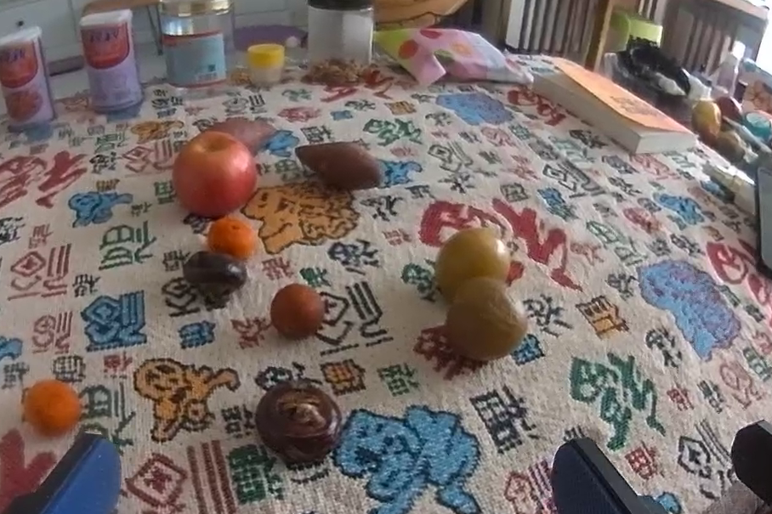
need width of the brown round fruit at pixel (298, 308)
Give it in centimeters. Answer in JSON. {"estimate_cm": 2.9}
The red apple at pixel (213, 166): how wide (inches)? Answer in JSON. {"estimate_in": 2.6}
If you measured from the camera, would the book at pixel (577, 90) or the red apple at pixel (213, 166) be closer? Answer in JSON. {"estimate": "red apple"}
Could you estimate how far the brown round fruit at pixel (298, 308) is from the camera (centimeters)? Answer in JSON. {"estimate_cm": 29.5}
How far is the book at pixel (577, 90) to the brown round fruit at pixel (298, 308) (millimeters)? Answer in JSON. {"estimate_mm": 524}
